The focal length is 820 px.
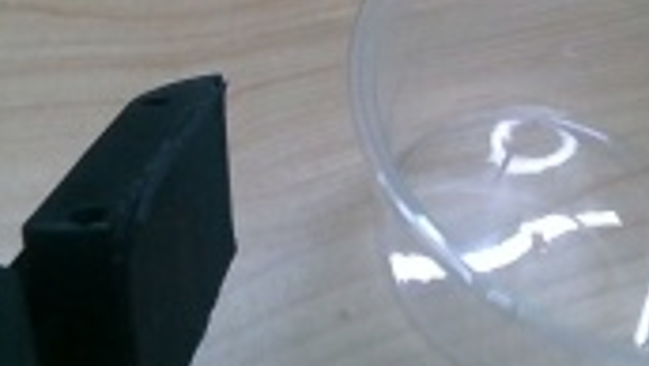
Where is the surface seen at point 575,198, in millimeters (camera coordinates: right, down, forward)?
(71, 4, 228)

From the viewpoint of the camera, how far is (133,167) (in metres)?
0.081

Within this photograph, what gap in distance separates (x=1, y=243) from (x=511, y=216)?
0.129 metres

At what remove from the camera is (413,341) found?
202mm

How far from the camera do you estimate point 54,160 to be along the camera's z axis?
21.6 centimetres

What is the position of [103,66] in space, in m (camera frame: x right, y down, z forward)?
(-0.062, -0.033, 0.233)

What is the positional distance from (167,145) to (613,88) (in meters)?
0.198

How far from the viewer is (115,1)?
0.246m

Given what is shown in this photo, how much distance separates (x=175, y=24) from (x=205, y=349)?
0.099 m

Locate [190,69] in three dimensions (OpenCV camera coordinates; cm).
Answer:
(-3.8, -3.3, 23.6)

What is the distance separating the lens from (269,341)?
19.8cm

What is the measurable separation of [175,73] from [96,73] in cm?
2.2

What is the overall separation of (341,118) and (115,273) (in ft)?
0.540

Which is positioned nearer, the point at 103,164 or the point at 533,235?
the point at 103,164

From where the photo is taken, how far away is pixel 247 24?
247 millimetres

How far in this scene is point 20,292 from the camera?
0.231 ft

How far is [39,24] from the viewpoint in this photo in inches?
9.37

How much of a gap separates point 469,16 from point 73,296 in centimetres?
20.7

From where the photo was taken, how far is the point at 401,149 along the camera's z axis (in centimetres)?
23.0
